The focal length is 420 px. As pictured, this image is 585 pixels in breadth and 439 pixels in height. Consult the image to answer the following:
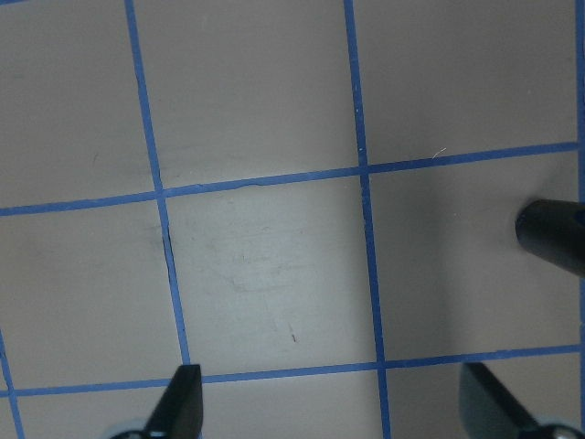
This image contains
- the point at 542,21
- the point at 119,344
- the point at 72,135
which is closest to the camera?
the point at 542,21

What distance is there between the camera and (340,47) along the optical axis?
46.3 centimetres

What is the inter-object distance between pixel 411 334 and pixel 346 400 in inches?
4.59

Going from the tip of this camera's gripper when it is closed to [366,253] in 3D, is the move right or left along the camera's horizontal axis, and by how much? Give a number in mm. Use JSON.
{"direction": "right", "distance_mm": 70}

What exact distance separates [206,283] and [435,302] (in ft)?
0.904

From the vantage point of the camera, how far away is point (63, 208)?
1.669ft

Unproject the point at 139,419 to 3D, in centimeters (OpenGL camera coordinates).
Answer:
(-20.4, -26.0, -54.6)

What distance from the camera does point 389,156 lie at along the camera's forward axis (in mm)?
479

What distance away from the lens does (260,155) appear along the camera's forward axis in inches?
19.15

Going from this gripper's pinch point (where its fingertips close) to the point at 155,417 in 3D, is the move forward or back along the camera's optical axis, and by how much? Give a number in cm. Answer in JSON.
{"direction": "back", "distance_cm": 4.8}

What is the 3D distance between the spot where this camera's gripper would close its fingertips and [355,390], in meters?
0.400

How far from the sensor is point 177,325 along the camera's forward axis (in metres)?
0.524

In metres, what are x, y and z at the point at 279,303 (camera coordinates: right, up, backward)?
(-0.021, -0.102, -0.512)

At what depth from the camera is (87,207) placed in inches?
19.97

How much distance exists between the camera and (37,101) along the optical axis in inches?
19.33

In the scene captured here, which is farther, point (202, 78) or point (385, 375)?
point (385, 375)

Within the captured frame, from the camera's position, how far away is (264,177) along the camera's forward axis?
490mm

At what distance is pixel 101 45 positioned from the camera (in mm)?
478

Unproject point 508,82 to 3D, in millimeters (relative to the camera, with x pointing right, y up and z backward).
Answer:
(231, 148, -459)

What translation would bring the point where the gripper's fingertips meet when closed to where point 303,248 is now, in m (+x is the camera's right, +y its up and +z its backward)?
(-0.004, 0.023, -0.340)

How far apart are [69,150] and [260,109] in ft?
0.761

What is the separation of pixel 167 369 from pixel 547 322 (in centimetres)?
46.6

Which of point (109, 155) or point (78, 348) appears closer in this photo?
point (109, 155)

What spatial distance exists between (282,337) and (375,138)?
0.262 metres

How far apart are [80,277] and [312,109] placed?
1.140 ft

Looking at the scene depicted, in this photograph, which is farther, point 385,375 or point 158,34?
point 385,375

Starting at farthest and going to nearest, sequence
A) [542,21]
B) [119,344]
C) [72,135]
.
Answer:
[119,344] → [72,135] → [542,21]
